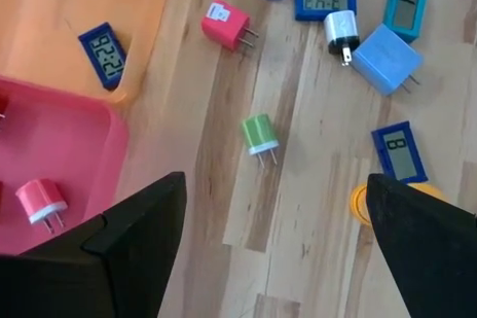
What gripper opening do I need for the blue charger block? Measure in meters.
0.055 m
